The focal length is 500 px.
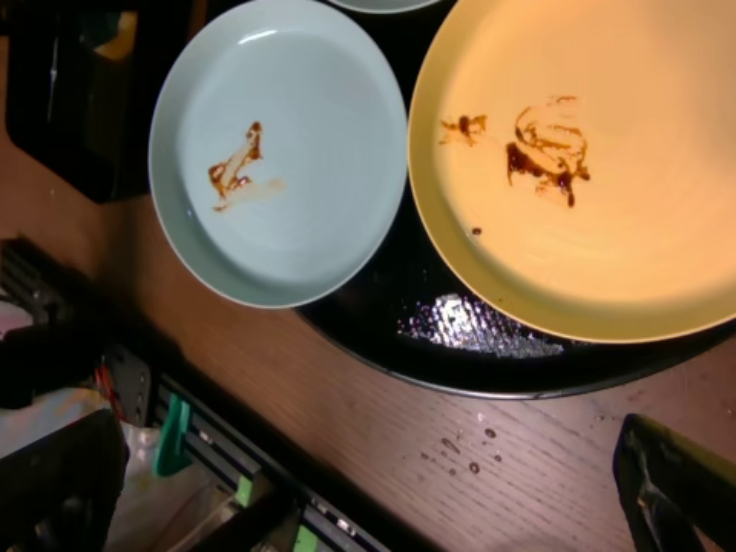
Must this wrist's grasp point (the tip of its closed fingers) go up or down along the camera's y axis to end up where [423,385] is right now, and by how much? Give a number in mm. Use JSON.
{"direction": "down", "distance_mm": 28}

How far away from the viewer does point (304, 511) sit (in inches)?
13.97

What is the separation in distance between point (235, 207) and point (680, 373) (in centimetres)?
27.2

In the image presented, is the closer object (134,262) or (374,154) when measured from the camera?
(374,154)

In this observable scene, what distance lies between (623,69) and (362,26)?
14.8cm

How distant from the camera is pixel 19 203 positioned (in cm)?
55.8

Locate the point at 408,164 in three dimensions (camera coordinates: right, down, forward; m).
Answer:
(0.022, -0.060, 0.266)

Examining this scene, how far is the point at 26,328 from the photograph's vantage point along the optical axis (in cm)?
42.8

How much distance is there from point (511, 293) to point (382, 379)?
0.362ft

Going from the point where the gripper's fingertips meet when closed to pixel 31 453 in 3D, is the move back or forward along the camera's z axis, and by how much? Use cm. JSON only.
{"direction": "back", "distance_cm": 2.4}

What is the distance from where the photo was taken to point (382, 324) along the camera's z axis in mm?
311

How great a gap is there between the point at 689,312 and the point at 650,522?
0.155 m

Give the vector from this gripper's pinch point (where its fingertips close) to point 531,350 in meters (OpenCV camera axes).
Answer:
(0.087, 0.005, 0.168)

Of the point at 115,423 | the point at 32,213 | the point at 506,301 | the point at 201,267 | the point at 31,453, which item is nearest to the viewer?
the point at 31,453

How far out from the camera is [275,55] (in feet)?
1.024

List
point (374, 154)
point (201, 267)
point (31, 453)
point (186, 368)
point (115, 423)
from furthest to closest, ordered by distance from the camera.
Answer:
point (186, 368), point (201, 267), point (374, 154), point (115, 423), point (31, 453)

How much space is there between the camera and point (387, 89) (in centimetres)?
27.6

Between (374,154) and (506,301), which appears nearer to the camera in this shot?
(506,301)

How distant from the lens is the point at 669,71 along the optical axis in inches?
8.49

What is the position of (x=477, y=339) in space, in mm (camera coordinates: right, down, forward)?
(61, 35, 278)

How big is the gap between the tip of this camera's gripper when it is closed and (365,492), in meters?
0.274

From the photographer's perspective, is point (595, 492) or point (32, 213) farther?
point (32, 213)

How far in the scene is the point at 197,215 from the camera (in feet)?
1.132

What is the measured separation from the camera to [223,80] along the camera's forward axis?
0.328 m

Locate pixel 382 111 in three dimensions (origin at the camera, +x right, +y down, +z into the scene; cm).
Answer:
(0.8, -9.3, 28.1)

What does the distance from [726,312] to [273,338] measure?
0.904 feet

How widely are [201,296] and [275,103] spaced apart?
175 millimetres
